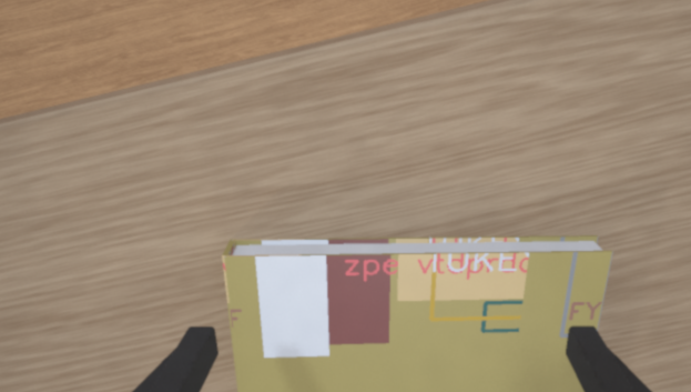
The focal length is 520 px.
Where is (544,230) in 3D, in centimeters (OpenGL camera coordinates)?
(8.0, -1.4, -20.1)

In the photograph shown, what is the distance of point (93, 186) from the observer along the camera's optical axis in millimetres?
199

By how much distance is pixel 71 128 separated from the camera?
0.191m

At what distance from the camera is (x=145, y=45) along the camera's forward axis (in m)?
0.953

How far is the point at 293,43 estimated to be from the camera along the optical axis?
943mm

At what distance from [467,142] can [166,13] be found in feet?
2.866

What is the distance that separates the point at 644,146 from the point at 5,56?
107.4cm

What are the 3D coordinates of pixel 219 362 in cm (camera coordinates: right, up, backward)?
(-5.3, -7.1, -22.8)

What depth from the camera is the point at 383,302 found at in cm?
19.9

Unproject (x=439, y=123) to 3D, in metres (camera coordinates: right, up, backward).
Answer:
(0.035, 0.026, -0.187)

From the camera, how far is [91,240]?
0.680 feet

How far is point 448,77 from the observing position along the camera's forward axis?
7.11 inches

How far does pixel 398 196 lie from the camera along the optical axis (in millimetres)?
198

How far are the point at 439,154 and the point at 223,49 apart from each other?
0.836m

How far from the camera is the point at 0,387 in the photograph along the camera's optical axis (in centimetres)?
23.4
